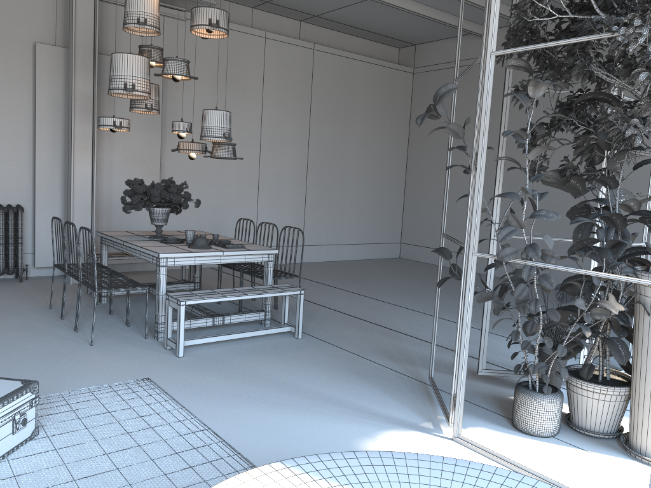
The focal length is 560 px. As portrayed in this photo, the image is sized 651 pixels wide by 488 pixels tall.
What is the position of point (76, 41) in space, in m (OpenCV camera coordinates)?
(-3.05, -2.48, 6.91)

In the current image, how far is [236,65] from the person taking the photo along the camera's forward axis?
8.95 m

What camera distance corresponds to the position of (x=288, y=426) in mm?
3441

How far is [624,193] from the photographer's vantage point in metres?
3.97

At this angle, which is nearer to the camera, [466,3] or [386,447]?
[386,447]

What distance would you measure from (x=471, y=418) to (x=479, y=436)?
0.88 ft

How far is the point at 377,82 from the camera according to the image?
10830 millimetres

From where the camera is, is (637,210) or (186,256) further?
(186,256)

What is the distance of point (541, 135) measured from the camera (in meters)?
3.97

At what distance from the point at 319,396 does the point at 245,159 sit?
5.99 meters

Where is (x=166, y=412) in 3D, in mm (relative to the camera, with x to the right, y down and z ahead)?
(-997, 1052, 3528)

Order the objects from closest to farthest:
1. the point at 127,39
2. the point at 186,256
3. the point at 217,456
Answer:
1. the point at 217,456
2. the point at 186,256
3. the point at 127,39

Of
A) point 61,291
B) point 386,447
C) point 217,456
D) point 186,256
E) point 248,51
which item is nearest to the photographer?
point 217,456

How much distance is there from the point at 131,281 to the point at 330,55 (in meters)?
6.41

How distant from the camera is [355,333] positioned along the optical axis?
5.66 meters

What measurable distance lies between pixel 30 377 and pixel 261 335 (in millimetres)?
1940

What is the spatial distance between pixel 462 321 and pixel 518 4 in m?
1.80

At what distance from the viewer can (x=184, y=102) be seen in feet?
27.9

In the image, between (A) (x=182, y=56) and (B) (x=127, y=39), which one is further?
(A) (x=182, y=56)

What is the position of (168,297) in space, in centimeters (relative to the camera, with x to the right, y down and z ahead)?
(-132, 44, 472)

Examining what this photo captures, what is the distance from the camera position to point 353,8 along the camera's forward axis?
9.22 meters

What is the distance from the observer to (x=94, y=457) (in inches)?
115

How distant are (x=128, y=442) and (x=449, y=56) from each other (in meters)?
9.51
